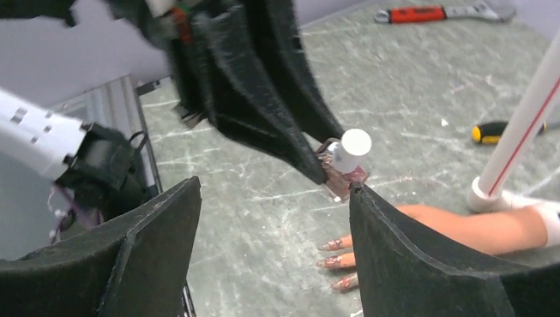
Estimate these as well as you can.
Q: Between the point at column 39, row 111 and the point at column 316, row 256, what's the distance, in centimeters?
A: Roughly 37 centimeters in a straight line.
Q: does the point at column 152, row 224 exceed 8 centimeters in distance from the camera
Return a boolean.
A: true
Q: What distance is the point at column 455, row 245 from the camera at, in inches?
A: It's 3 inches away.
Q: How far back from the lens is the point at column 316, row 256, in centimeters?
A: Close to 48 centimeters.
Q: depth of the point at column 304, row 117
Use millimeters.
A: Its depth is about 237 millimeters.
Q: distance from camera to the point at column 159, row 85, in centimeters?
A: 73 centimeters or so.
